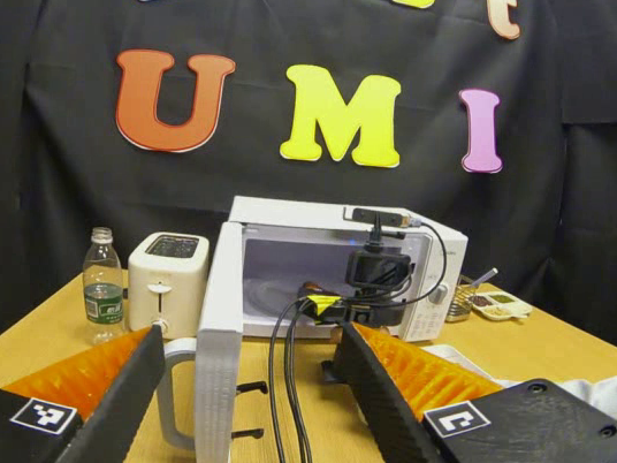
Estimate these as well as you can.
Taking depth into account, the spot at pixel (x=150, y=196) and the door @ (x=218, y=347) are 28.6 inches apart.
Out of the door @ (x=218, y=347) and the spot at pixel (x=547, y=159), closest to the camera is the door @ (x=218, y=347).
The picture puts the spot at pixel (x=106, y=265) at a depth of 17.9 inches.
